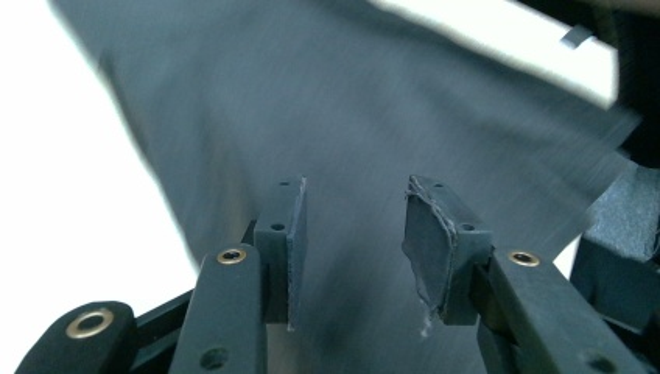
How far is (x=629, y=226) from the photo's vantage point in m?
1.034

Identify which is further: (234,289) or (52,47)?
(52,47)

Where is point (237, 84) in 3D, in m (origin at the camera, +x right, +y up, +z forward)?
(-0.072, 0.079, 0.262)

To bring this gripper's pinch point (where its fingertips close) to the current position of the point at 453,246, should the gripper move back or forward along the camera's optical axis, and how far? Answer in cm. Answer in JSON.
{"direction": "back", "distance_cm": 3.4}

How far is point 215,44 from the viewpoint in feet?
0.923

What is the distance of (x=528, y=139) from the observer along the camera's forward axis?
0.269 metres

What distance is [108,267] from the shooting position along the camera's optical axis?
178 mm

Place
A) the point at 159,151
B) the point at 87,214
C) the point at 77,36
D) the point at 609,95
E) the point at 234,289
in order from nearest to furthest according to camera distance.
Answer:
the point at 234,289
the point at 87,214
the point at 159,151
the point at 77,36
the point at 609,95

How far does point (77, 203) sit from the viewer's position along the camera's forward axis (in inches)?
7.61

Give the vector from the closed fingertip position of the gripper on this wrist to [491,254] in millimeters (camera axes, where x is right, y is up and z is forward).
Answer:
(26, -13, -36)

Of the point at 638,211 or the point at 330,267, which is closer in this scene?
the point at 330,267

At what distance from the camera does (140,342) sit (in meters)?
0.062

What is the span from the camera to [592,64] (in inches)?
13.85

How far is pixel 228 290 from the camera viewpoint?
6.2 cm

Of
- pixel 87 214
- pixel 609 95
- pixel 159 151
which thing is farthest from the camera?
pixel 609 95

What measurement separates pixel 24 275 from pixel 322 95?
216mm

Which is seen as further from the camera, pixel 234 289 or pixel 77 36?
pixel 77 36

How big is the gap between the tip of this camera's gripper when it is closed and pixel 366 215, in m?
0.112

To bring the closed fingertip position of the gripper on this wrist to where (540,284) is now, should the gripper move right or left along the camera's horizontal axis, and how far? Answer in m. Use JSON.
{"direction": "right", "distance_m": 0.031}

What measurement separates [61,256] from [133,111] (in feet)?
0.349

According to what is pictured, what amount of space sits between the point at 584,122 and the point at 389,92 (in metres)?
0.178

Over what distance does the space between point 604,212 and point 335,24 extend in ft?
3.775

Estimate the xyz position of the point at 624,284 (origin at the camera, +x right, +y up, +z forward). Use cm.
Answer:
(24.8, -8.2, 28.2)

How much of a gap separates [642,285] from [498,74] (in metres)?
0.219

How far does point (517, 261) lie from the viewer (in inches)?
2.85

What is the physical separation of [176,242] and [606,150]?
0.334 m

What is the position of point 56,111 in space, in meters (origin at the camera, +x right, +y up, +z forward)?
(-0.183, 0.051, 0.224)
